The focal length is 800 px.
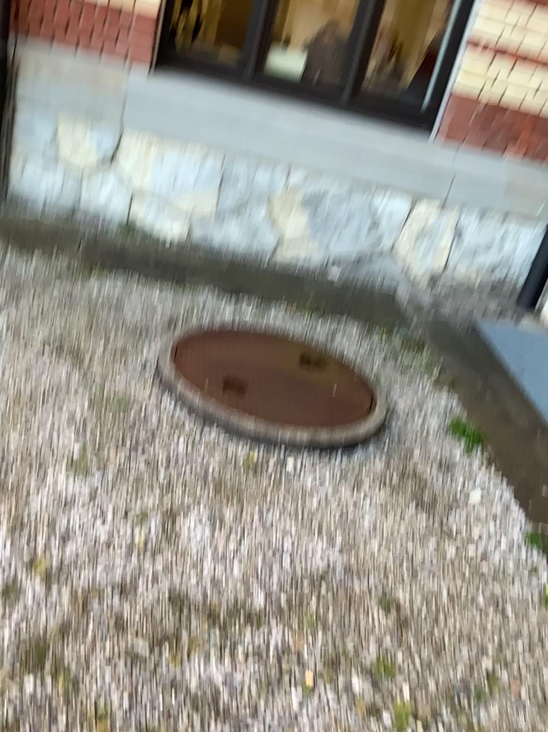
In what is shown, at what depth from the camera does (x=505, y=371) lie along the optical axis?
13.7 ft

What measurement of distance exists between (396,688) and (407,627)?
244mm

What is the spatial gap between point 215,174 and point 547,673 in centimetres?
322

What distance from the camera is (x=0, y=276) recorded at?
385 cm

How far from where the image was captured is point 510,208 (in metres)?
4.80

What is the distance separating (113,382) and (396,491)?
1172 millimetres

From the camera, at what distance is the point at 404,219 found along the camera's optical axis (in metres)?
4.79

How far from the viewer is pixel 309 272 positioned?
4.82 metres

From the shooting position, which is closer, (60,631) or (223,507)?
(60,631)

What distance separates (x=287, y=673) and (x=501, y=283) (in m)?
3.48

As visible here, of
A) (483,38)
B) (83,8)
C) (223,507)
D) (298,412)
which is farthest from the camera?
(483,38)

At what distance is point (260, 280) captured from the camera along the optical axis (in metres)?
4.58

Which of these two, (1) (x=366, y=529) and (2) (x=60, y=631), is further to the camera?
(1) (x=366, y=529)

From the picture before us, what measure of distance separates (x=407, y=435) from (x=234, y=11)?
2716mm

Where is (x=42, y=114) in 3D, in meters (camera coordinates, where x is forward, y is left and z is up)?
(4.34, 1.26, 1.36)

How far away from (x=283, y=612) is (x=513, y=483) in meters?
1.34

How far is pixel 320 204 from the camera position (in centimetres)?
468

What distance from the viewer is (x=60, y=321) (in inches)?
139

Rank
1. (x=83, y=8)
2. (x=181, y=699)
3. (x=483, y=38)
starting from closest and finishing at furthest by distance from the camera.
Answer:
(x=181, y=699) < (x=83, y=8) < (x=483, y=38)

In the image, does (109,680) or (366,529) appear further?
(366,529)

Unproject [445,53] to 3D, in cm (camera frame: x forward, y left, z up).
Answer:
(458, -97, 177)

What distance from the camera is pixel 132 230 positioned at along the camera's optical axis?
4.62 metres

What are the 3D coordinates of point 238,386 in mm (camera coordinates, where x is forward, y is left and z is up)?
(3218, 145, -81)
